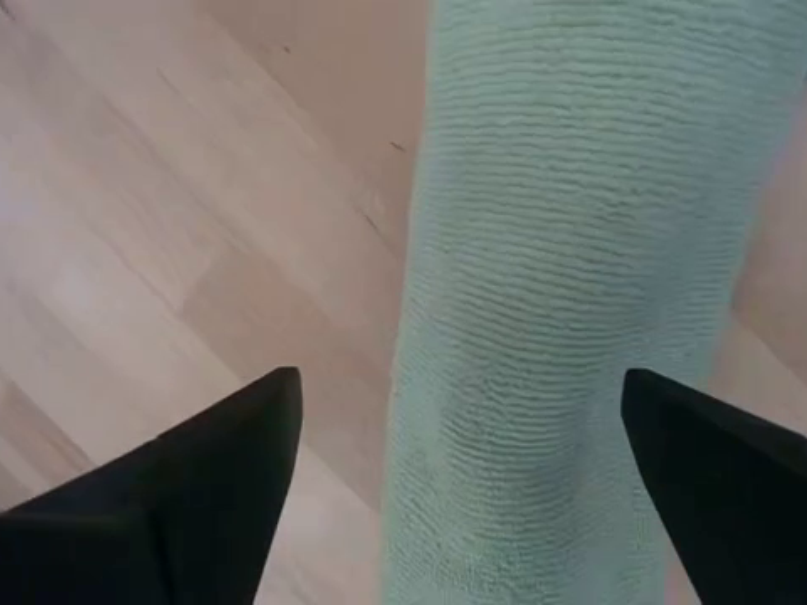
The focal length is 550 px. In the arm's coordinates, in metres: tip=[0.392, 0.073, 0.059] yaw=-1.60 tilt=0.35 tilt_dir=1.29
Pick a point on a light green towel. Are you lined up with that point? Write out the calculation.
Light green towel: pixel (611, 101)
Going straight down, the gripper lands at: (503, 358)
Error right in the image ≈ 0.019 m
Error up in the image ≈ 0.058 m
Image right, in the arm's axes = (cos(yaw), sin(yaw)) = (cos(-1.60), sin(-1.60)) = (-0.029, -1.000)
Image up, in the arm's axes = (-sin(yaw), cos(yaw)) = (1.000, -0.029)
Move = error right * image right + error up * image up = 0.019 * (-0.029, -1.000) + 0.058 * (1.000, -0.029) = (0.057, -0.021) m
New position = tip + move = (0.392, 0.073) + (0.057, -0.021) = (0.449, 0.052) m
Distance to move = sqrt(0.057^2 + (-0.021)^2) = 0.061 m
Lined up (within 0.02 m)? 0.061 >= 0.02, so no
